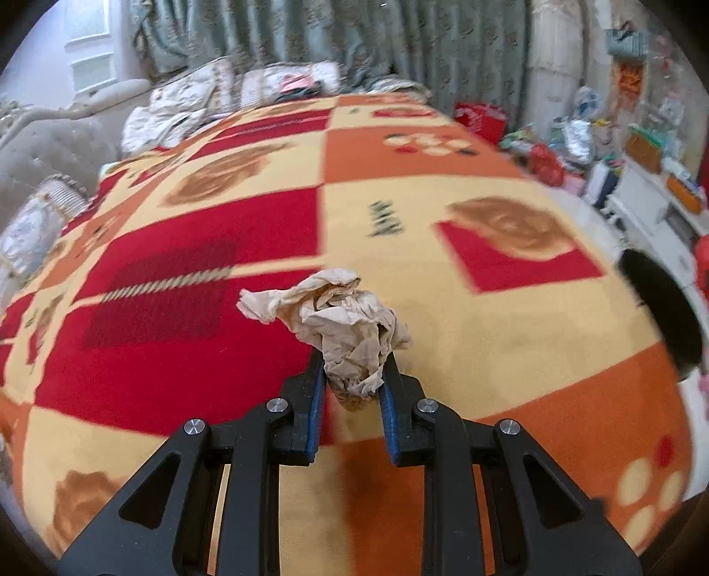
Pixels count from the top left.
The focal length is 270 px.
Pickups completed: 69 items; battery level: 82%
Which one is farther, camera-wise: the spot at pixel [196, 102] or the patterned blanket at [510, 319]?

spot at pixel [196, 102]

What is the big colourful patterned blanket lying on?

The blanket is spread on top of what looks like a bed.

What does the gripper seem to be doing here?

It seems to be picking up or carrying a crumpled piece of litter above the bed.

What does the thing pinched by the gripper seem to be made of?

It seems to be made of crumpled paper or tissue.

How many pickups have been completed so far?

69 items

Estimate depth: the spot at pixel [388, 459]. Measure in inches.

4.4

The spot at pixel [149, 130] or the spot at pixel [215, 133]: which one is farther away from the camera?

spot at pixel [149, 130]

